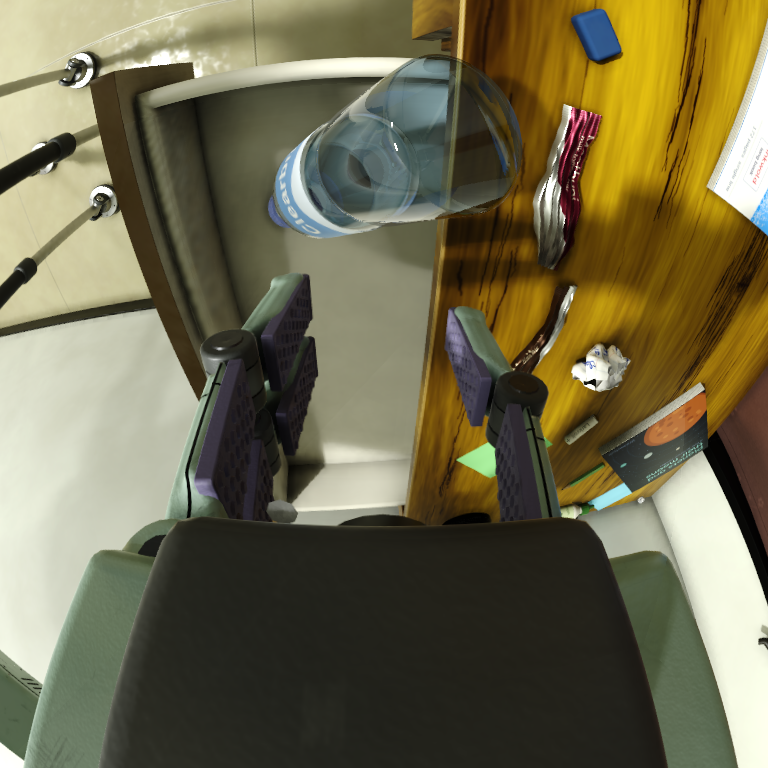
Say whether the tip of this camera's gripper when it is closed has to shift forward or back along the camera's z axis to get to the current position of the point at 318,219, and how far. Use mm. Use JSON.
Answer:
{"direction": "forward", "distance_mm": 51}

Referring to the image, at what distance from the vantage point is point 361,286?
1.172 ft

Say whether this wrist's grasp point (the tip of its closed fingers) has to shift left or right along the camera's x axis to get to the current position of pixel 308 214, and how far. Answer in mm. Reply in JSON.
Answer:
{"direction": "left", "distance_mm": 38}

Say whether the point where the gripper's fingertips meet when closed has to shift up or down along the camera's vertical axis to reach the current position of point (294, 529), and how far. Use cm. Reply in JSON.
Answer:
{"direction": "down", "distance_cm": 2.1}

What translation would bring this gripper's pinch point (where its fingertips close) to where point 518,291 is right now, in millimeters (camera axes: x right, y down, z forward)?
(91, -50, 109)

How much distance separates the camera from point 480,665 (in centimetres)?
1.6

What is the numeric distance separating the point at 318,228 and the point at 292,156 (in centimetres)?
4.4

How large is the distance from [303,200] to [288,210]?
0.028 m

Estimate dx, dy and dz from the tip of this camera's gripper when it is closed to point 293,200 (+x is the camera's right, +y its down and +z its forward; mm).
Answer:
(-47, -86, 52)

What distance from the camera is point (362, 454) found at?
22.49 inches

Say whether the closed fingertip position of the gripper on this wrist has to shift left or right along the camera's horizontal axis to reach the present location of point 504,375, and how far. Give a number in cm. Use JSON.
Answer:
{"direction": "right", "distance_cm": 3.5}

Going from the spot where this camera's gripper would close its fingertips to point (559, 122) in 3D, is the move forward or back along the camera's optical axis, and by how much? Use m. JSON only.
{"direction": "forward", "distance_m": 0.025}

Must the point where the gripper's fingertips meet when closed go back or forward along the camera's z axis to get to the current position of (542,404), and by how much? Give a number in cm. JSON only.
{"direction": "back", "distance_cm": 3.7}

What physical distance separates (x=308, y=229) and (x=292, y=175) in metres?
0.038

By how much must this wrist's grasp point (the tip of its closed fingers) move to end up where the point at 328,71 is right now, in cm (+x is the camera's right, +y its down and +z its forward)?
(-2.9, -15.8, 2.7)

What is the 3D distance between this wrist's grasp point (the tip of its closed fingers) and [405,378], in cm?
32.6

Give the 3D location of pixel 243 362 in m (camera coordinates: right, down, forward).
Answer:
(-0.033, -0.005, 0.086)

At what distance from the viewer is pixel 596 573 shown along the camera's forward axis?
0.064 feet

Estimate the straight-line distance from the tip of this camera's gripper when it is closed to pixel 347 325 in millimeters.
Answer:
265

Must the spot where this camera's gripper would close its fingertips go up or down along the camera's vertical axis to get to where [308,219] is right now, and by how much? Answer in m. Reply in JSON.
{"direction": "up", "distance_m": 0.076}
